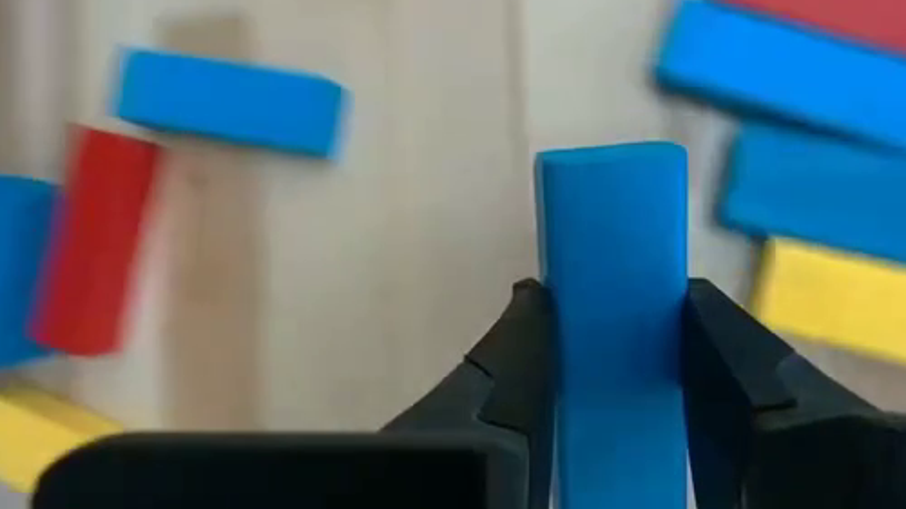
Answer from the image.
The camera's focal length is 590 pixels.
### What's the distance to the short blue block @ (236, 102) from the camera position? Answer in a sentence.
The z-distance from the camera to the short blue block @ (236, 102) is 18.7 cm.

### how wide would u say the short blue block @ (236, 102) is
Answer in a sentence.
The estimated width of the short blue block @ (236, 102) is 2.5 cm.

